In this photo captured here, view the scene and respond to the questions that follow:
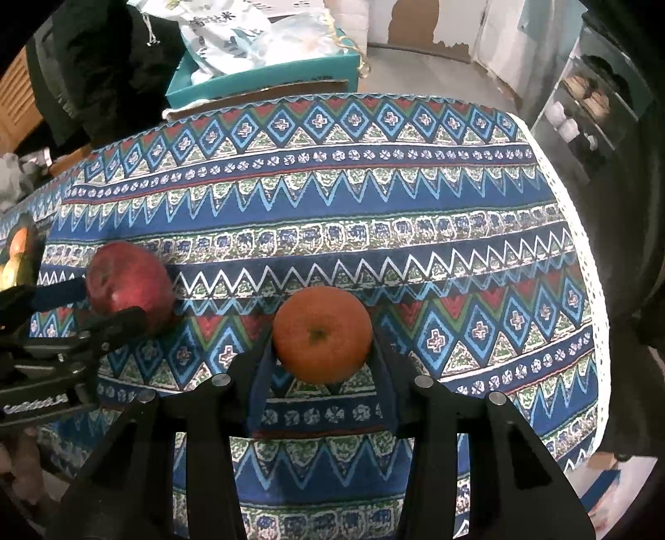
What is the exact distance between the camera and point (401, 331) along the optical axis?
16.5 cm

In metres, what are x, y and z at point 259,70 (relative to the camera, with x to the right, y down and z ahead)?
(-0.102, -0.324, 0.318)

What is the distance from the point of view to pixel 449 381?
14.7 cm

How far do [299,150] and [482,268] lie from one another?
7.38 inches

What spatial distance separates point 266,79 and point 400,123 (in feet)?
0.90

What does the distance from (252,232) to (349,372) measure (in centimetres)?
14.1

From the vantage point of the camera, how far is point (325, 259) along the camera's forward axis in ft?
0.62

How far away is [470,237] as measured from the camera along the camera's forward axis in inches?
7.26

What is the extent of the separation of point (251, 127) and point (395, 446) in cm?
29.1

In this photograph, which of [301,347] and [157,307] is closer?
[301,347]

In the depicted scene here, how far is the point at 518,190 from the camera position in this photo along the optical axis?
0.19m

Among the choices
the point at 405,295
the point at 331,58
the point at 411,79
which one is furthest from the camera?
the point at 411,79

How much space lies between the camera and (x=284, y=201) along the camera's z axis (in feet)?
0.68

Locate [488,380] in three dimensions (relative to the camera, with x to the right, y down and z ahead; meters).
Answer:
(0.120, 0.081, 0.143)

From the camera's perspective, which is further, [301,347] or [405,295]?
[405,295]

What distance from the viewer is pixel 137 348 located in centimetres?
16.1

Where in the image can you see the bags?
[233, 37]

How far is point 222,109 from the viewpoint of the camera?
227 millimetres
